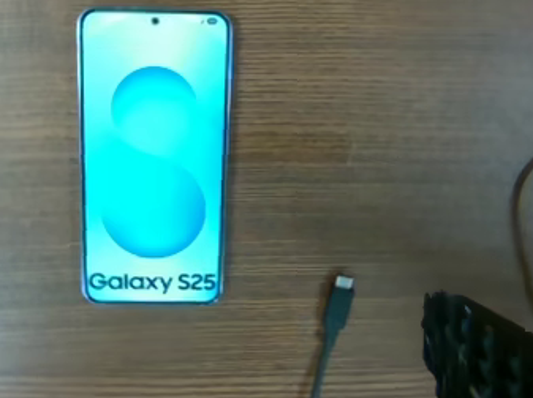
which way to nudge the arm for the phone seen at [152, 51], left or right
Use a full sentence.
To line up with the phone, the gripper must shift left.
Going 10 centimeters along the direction the fingers point: short of the phone still?
Yep
For the gripper to line up with the phone, what vertical move in the gripper frame is needed? Use a full sentence.
The vertical component of the phone's offset from the gripper axis, in the wrist image, is 0.3 centimeters up.
